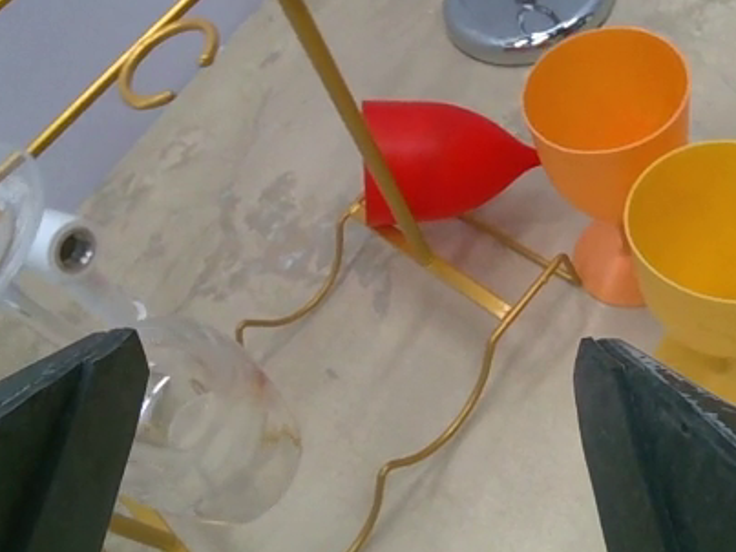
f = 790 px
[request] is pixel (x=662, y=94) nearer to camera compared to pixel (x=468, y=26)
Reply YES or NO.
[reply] YES
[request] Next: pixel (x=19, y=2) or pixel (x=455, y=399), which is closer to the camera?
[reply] Pixel (x=455, y=399)
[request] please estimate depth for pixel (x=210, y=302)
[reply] 615 mm
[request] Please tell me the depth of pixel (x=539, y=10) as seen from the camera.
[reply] 629 mm
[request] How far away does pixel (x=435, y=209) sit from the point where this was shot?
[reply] 501 mm
